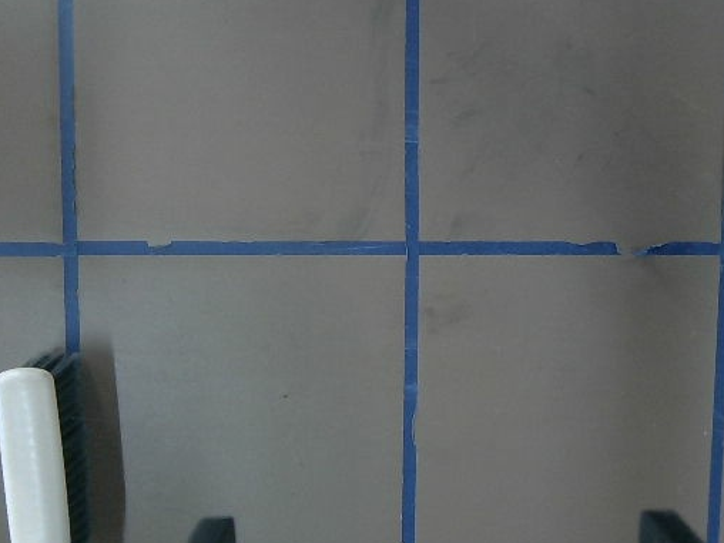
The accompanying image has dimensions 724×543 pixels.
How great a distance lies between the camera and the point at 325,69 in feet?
1.548

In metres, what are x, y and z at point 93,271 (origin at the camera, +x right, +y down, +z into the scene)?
(-0.191, 0.000, 0.479)

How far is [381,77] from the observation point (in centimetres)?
47.3

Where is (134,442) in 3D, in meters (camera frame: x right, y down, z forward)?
(-0.166, 0.125, 0.486)

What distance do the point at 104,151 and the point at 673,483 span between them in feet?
1.600

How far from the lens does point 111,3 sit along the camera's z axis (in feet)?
1.533

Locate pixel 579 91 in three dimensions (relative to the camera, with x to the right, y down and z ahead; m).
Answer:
(0.158, -0.131, 0.475)

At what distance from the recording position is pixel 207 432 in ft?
1.595

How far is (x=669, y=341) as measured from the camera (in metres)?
0.486

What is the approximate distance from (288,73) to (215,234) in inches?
4.94

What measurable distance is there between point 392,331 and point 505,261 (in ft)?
0.320

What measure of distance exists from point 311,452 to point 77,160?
0.268m

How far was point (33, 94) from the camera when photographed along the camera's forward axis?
0.470 metres

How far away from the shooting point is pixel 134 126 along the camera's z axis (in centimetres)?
47.3

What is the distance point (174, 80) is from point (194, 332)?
0.588ft

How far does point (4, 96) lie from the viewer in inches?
18.49

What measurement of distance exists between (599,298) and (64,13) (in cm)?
43.1

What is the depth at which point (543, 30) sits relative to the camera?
47.2 cm
